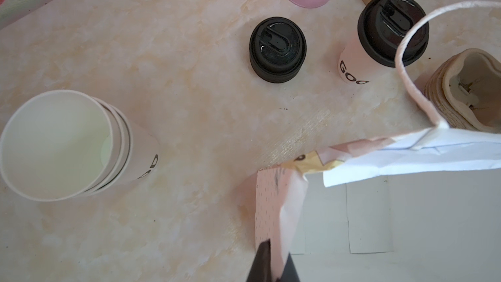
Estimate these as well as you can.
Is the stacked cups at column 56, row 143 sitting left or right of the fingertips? Left
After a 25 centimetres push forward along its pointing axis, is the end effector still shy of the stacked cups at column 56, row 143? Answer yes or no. No
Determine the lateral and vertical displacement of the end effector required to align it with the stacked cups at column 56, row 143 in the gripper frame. Left by 21.4 centimetres and down by 2.8 centimetres
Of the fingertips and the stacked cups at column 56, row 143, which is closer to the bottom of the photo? The fingertips
